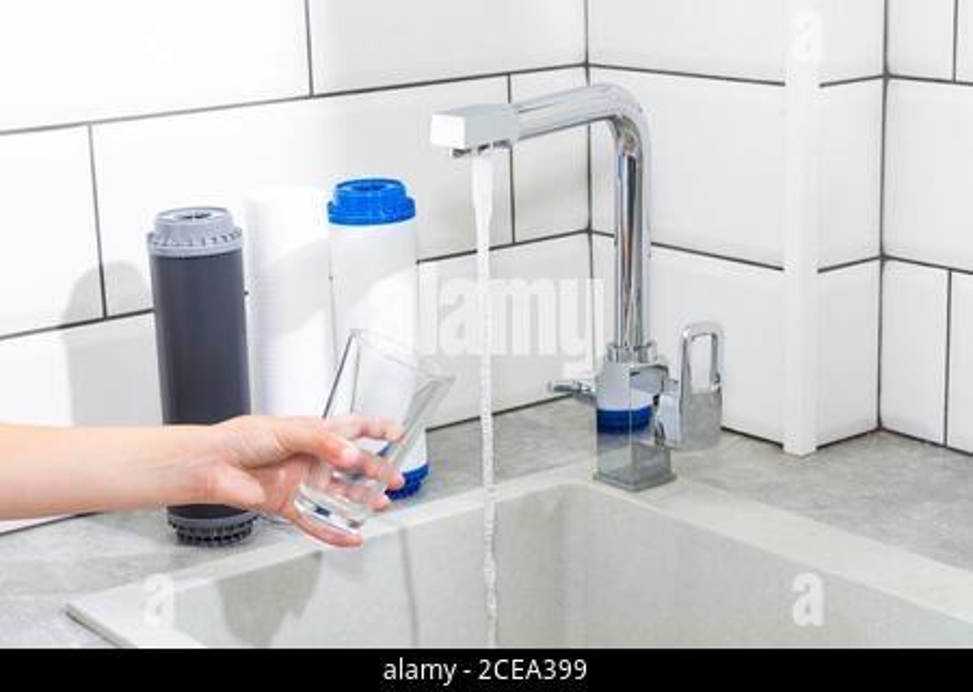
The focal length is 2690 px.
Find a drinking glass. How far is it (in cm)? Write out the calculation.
Pixel: (372, 396)
Opposite edges: (329, 524), (405, 347)
Size in pixels = sqrt((405 - 329)^2 + (524 - 347)^2) = 193 px
Actual size: about 13.9 cm
Distance from the camera = focal length * actual size / size in pixels = 2690 * 13.9 / 193 = 193.7 cm
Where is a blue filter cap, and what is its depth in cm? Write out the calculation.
Pixel: (370, 202)
Opposite edges: (329, 204), (414, 200)
Size in pixels = sqrt((414 - 329)^2 + (204 - 200)^2) = 85 px
Actual size: about 6.5 cm
Distance from the camera = focal length * actual size / size in pixels = 2690 * 6.5 / 85 = 205.7 cm
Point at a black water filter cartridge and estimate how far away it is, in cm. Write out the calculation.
Pixel: (202, 342)
Opposite edges: (193, 208), (210, 541)
Size in pixels = sqrt((210 - 193)^2 + (541 - 208)^2) = 333 px
Actual size: about 25.0 cm
Distance from the camera = focal length * actual size / size in pixels = 2690 * 25.0 / 333 = 202.0 cm
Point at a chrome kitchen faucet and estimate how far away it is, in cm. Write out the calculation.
Pixel: (630, 353)
Opposite edges: (543, 98), (669, 478)
Size in pixels = sqrt((669 - 543)^2 + (478 - 98)^2) = 400 px
Actual size: about 31.4 cm
Distance from the camera = focal length * actual size / size in pixels = 2690 * 31.4 / 400 = 211.2 cm
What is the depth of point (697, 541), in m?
2.062
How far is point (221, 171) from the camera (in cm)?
215.4
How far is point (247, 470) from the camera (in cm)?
190.3
